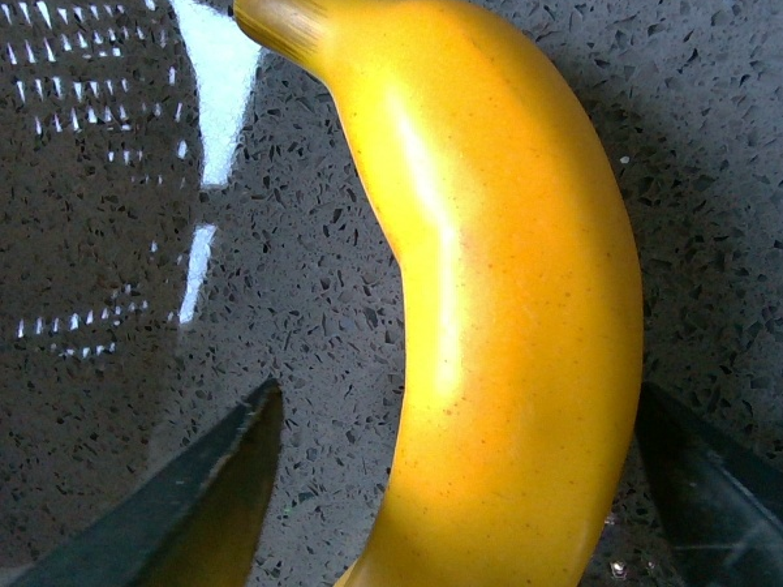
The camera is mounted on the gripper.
Q1. Distance, please: fingertips to the banana.
A1. 47 mm

